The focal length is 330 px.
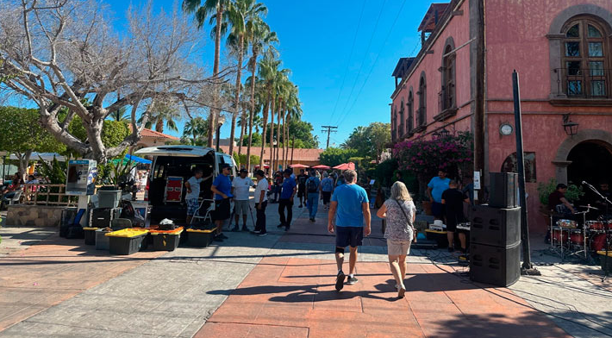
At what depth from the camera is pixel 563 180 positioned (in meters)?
9.90

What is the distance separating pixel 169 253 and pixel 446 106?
11.4 metres

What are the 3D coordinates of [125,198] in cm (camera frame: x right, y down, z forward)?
(-490, 81, 890)

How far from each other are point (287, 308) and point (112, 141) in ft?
69.7

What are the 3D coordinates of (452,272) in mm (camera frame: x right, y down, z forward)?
(2478, 1763, 5579)

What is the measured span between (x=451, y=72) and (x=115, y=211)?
40.6 ft

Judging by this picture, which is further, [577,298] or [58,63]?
[58,63]

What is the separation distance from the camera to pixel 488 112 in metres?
10.1

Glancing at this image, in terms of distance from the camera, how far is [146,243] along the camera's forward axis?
654 cm

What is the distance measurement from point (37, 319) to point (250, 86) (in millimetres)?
24152

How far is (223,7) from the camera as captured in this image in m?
16.0

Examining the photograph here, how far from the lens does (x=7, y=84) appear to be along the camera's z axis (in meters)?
8.31

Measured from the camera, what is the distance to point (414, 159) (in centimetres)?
1073

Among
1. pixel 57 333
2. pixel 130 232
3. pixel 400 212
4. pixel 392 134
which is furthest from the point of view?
pixel 392 134

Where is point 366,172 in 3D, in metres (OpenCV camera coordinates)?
(3.86, 0.25, 20.87)

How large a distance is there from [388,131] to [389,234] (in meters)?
41.9

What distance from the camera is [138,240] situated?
6.29 metres

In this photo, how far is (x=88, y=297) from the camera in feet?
13.2

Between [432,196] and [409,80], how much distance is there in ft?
43.3

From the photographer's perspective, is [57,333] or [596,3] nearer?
[57,333]

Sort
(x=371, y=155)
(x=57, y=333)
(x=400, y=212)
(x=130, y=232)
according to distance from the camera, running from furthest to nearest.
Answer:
(x=371, y=155) → (x=130, y=232) → (x=400, y=212) → (x=57, y=333)

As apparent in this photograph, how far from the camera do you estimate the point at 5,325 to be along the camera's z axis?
3213mm

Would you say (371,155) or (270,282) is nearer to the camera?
(270,282)
